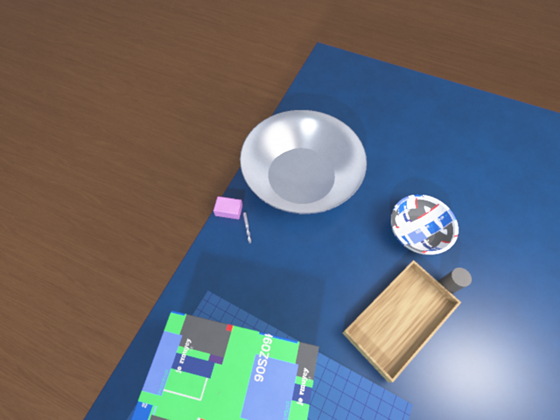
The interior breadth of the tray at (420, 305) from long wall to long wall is 0.090 m.
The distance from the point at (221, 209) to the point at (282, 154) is 0.181 m.
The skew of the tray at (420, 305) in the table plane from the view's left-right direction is 42°.
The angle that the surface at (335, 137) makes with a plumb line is 41°.
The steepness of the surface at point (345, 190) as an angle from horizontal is 48°.
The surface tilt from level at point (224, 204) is 0°.
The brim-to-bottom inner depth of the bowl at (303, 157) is 0.059 m.
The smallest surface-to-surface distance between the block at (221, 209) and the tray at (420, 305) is 0.273 m.
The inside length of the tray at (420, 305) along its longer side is 0.168 m.
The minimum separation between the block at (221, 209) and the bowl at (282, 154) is 0.035 m.
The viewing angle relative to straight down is 28°.
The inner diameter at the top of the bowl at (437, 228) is 0.107 m.
